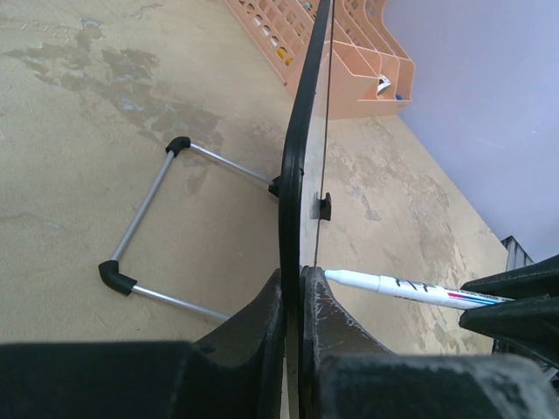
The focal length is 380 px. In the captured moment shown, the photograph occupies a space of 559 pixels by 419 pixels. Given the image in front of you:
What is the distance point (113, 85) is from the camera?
346 millimetres

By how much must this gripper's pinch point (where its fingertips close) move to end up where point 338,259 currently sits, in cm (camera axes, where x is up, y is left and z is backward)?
(-2.7, -5.4, -24.3)

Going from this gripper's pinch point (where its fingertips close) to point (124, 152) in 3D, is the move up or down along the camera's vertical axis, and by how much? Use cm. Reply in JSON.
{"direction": "up", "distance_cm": 7.2}

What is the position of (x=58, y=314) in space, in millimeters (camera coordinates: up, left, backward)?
(-59, 123, -223)

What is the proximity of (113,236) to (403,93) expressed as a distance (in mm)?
647

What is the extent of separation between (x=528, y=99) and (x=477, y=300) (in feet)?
2.123

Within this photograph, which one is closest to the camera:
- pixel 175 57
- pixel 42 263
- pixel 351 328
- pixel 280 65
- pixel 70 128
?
pixel 351 328

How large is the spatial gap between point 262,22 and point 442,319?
0.470 m

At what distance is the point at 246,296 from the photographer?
301mm

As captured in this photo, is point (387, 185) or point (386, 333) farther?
point (387, 185)

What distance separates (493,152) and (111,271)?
2.402 feet

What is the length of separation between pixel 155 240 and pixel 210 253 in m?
0.044

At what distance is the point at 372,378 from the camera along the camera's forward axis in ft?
0.102

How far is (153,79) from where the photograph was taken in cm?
38.1

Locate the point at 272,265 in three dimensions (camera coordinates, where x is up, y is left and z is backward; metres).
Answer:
(-0.050, 0.005, -0.334)

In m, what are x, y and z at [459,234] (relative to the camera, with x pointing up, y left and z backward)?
(-0.043, -0.314, -0.621)

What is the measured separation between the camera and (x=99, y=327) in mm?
230

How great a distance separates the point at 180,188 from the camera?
0.323m

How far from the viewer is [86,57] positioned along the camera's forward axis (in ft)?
1.138

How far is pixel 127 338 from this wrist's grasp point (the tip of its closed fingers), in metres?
0.142

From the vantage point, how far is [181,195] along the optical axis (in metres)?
0.320

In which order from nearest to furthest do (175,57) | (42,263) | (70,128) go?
1. (42,263)
2. (70,128)
3. (175,57)

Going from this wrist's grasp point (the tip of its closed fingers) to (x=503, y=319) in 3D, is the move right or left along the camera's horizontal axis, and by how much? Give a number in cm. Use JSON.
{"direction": "right", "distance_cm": 10.2}

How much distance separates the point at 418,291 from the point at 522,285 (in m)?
0.053

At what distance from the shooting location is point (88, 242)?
25.5 cm

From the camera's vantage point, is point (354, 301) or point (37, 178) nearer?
point (37, 178)

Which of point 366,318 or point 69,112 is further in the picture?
point 366,318
